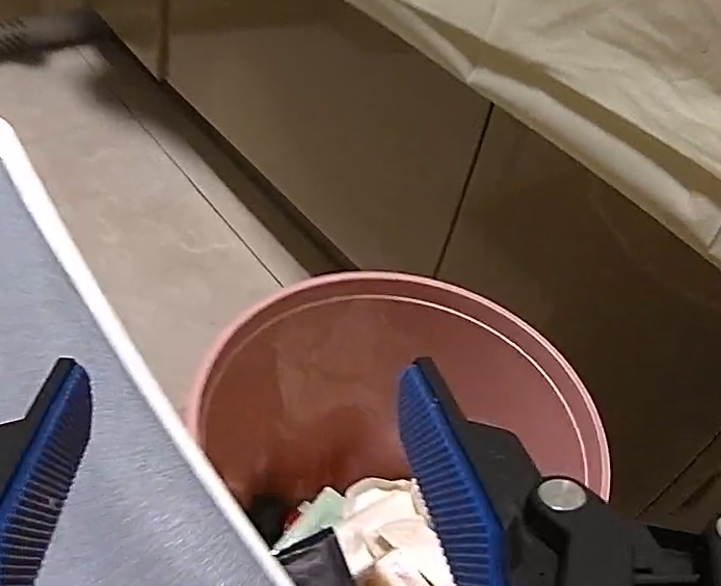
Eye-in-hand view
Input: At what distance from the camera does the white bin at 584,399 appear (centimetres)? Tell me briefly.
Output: No white bin in view, so I can't say.
